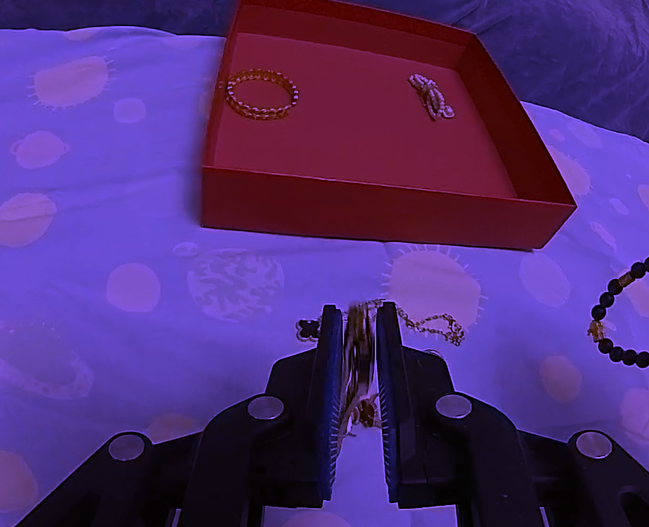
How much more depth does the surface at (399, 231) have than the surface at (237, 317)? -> Around 4.3 centimeters.
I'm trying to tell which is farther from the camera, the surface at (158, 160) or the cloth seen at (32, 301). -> The surface at (158, 160).
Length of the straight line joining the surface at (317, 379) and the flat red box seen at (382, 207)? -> Around 17.6 centimeters.
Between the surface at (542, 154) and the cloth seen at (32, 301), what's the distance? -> Around 34.8 centimeters.
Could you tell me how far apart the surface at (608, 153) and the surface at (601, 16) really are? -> Around 67.1 centimeters.
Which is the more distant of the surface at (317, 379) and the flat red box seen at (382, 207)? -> The flat red box seen at (382, 207).
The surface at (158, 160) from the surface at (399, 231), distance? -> Around 16.2 centimeters.
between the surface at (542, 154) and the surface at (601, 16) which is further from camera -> The surface at (601, 16).
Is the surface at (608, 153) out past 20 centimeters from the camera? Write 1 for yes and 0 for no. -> 1
